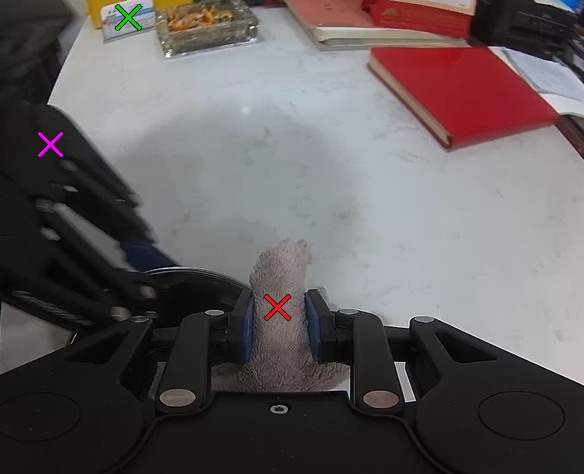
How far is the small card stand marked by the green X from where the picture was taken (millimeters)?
436
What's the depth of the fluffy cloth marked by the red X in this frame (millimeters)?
127
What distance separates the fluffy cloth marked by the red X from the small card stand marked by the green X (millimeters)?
560
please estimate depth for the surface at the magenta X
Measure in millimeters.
138
